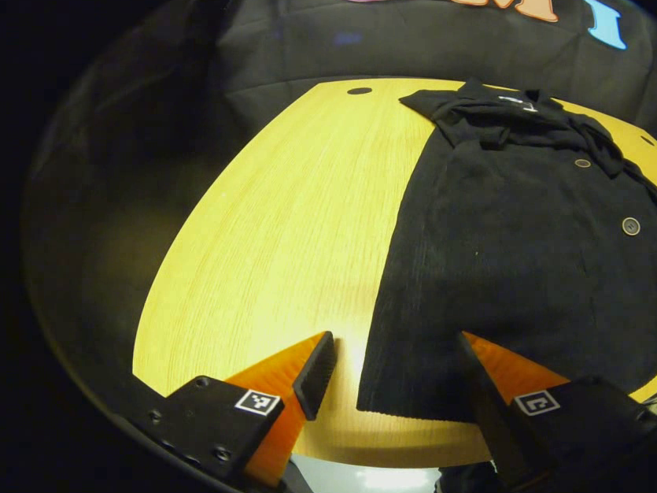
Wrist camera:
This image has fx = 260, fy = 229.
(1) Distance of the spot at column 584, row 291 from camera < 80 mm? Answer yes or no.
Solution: no
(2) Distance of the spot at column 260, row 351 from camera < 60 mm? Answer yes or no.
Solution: no
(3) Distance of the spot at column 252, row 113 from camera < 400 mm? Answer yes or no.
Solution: no
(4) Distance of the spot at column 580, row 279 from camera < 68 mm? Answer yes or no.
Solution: no
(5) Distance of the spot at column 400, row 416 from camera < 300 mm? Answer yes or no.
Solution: yes
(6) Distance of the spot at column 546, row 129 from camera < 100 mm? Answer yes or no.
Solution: no
